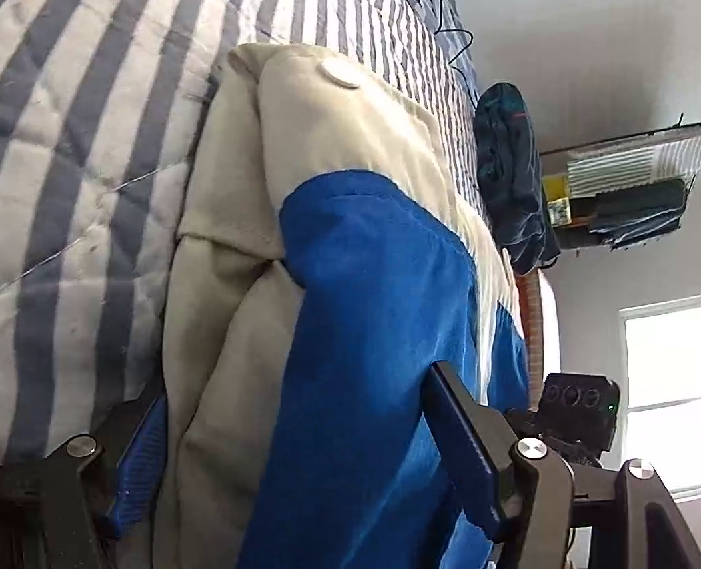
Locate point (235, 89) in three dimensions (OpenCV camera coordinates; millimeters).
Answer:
(-37, -64, 121)

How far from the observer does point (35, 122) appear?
6.5 cm

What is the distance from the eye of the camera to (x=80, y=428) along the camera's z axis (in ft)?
0.247

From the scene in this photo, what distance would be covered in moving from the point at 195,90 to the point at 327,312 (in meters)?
0.080

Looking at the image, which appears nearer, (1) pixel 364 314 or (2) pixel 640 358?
(1) pixel 364 314

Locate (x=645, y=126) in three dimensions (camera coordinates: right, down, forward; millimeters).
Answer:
(1908, -943, 1963)

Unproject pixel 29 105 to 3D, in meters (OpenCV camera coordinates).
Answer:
(-0.070, -0.039, 0.064)

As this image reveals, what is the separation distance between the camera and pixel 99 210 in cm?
8.3

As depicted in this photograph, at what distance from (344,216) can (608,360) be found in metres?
3.684

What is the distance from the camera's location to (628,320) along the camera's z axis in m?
2.993

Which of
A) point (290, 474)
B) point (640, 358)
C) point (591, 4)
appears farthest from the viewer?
point (640, 358)

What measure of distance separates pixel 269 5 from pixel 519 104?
501mm

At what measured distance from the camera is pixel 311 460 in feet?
0.286

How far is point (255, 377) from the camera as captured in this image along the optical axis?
0.095 metres

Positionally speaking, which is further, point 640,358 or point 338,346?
point 640,358

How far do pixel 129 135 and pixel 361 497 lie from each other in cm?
10.7

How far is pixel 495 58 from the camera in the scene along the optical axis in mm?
1676

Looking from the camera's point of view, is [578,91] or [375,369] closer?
[375,369]

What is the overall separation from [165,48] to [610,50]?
2.209m

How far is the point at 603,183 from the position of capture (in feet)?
6.716

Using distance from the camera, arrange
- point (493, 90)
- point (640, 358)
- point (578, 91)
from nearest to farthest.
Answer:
point (493, 90) → point (578, 91) → point (640, 358)

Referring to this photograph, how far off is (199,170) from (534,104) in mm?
2336

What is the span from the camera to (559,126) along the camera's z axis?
2.105m
